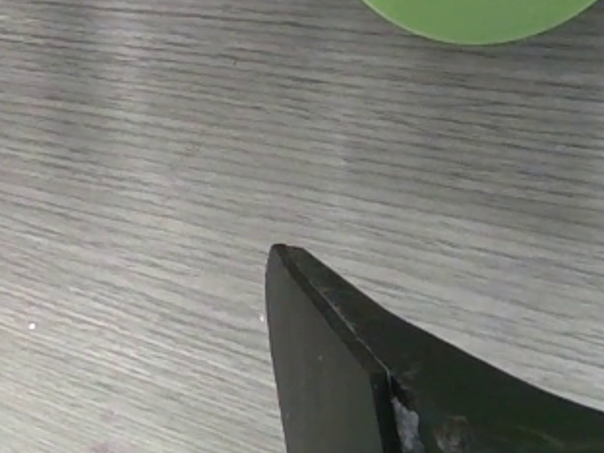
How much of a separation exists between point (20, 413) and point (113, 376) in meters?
0.047

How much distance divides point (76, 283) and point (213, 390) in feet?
0.151

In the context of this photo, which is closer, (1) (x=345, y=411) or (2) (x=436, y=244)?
(1) (x=345, y=411)

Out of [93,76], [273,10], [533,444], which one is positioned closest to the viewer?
[533,444]

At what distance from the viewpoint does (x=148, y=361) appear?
0.223 meters

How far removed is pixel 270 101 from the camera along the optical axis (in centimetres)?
17.5

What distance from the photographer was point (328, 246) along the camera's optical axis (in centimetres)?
18.6

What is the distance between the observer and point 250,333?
0.674ft

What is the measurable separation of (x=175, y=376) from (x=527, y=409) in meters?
0.152

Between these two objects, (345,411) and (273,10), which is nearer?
(345,411)

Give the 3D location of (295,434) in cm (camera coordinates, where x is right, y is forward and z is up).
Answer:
(-0.2, 12.4, -3.0)

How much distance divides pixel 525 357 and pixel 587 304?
0.057 feet

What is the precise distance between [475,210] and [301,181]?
0.035 m

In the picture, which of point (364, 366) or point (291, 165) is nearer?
point (364, 366)

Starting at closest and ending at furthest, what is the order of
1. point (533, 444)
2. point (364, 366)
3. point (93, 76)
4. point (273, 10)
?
point (533, 444), point (364, 366), point (273, 10), point (93, 76)

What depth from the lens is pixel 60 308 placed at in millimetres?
228

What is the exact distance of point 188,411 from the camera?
0.739 feet

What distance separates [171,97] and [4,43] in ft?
0.157

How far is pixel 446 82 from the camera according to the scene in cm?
16.0

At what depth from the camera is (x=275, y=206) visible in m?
0.186

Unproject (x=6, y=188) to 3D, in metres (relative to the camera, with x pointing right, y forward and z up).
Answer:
(-0.079, 0.216, 0.010)

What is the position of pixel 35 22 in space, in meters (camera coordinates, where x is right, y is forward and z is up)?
(-0.063, 0.188, 0.048)

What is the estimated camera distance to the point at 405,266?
181mm
